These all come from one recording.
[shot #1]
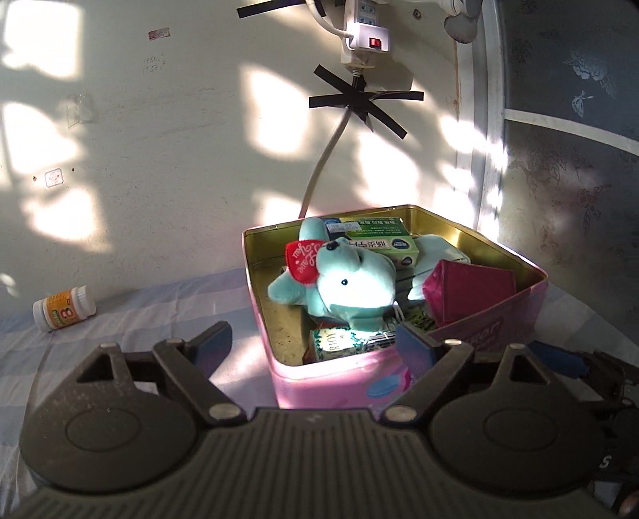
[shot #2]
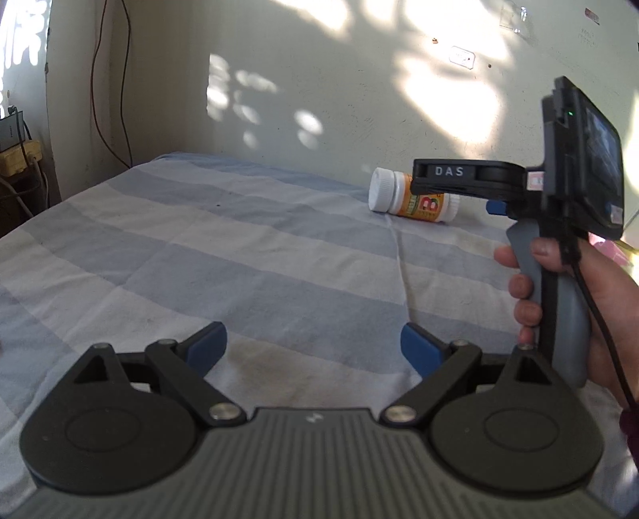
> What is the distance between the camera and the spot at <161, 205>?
about 290mm
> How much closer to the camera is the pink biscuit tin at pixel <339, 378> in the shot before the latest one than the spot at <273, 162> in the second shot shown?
237mm
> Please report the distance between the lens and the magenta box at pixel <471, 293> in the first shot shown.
about 265mm
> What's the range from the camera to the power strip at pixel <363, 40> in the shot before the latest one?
about 349mm
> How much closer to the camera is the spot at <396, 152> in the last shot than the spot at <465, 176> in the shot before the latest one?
197mm
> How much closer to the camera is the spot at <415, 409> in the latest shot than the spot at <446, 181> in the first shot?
543mm
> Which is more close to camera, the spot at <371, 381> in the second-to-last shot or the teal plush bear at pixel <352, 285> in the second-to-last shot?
the spot at <371, 381> in the second-to-last shot
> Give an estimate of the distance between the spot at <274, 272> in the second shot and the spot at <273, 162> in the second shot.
about 264mm
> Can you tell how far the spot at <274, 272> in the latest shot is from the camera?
about 224mm
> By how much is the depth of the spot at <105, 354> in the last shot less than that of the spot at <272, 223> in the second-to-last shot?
419mm
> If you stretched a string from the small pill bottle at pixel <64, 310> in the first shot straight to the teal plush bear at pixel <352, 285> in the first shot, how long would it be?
about 414mm
